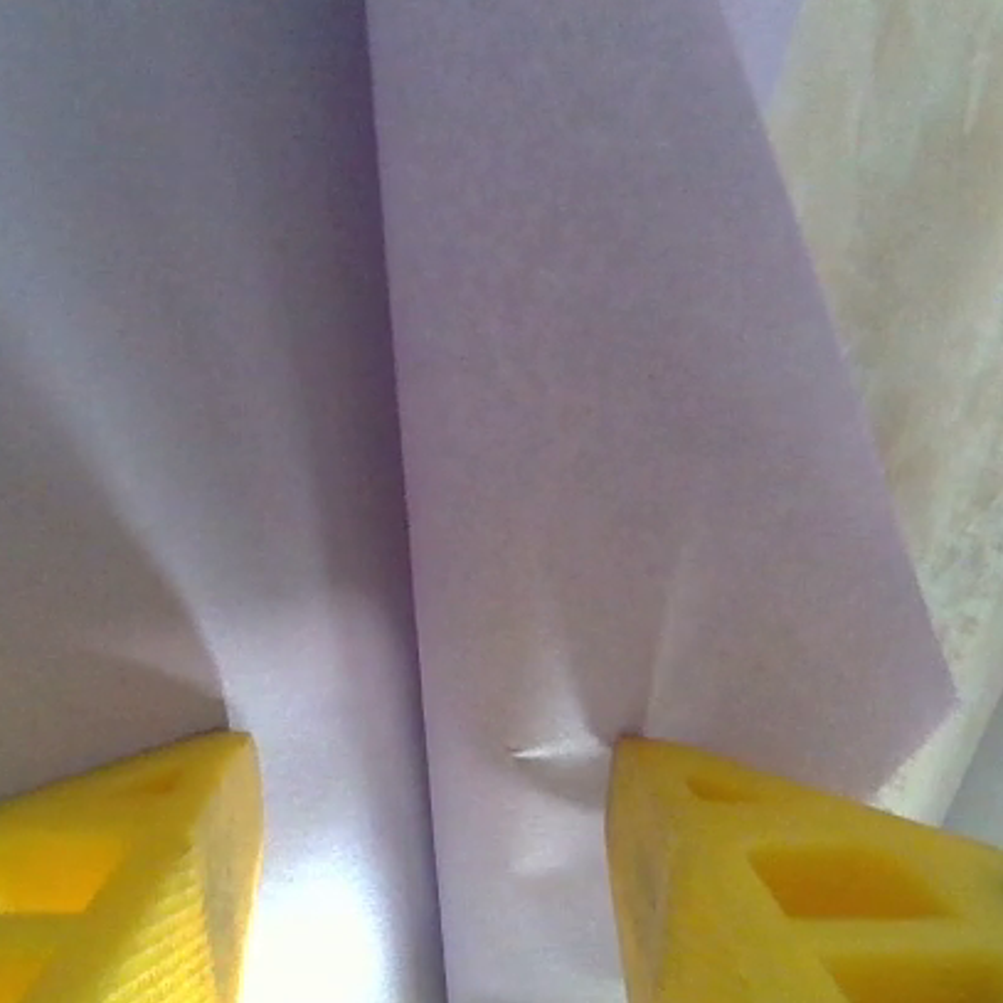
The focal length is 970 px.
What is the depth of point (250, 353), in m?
0.077
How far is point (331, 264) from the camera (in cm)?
7.8
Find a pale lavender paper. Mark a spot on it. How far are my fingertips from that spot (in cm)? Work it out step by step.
Where the fingertips would meet: pixel (433, 783), depth ≈ 9.4 cm
Pale lavender paper: pixel (590, 397), depth ≈ 9.0 cm
Ahead = object depth - fingertip depth = 9.0 - 9.4 = -0.4 cm
Right of the fingertips ≈ 1.5 cm
Down from the fingertips ≈ -3.7 cm
Distance = sqrt(ahead^2 + right^2 + down^2) = sqrt((-0.4)^2 + 1.5^2 + (-3.7)^2) = 4.0 cm
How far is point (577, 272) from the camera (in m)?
0.086
